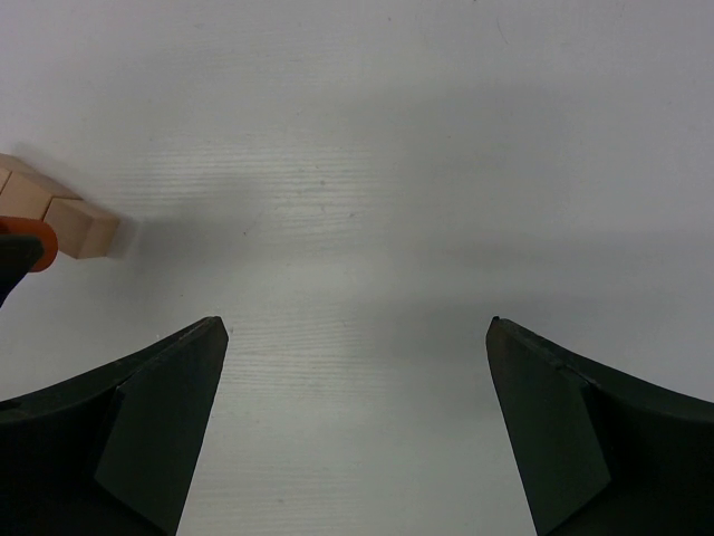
need to line the fingers up with the tan block at (x=85, y=228), which way, left or right?
left
Still short of the tan block at (x=85, y=228) after the jaws advance 6 cm straight ahead?
yes
